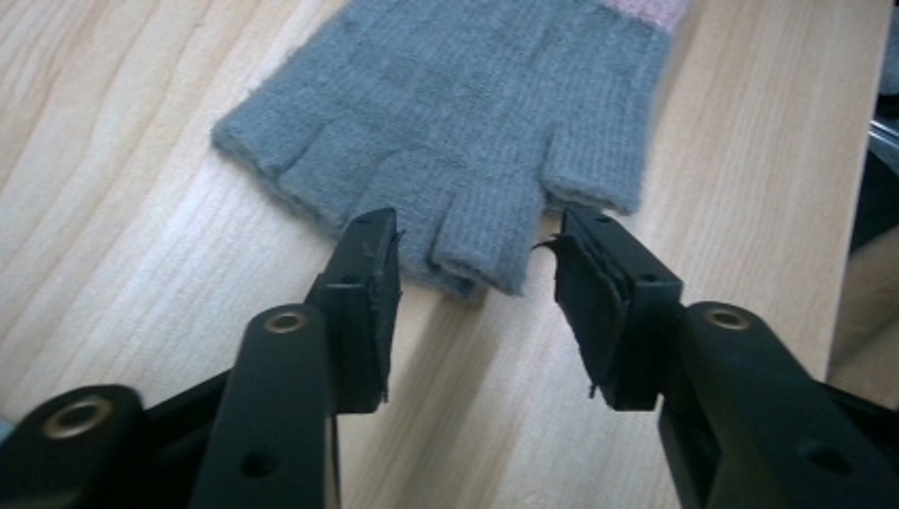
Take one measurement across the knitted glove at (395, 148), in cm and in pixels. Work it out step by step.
Physical size ≈ 13.0 cm
Edge pixels: (223, 148), (643, 148)
Apparent size = 643 - 223 = 420 px
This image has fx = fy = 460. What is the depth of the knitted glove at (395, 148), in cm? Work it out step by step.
Distance from the camera = focal length · physical size / apparent size = 460 · 13.0 / 420 = 14.2 cm
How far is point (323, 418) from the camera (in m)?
0.054
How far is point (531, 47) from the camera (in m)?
0.152
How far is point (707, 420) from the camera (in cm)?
6.9
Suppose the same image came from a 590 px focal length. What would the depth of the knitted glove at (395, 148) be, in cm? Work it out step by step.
Distance from the camera = focal length · physical size / apparent size = 590 · 13.0 / 420 = 18.3 cm
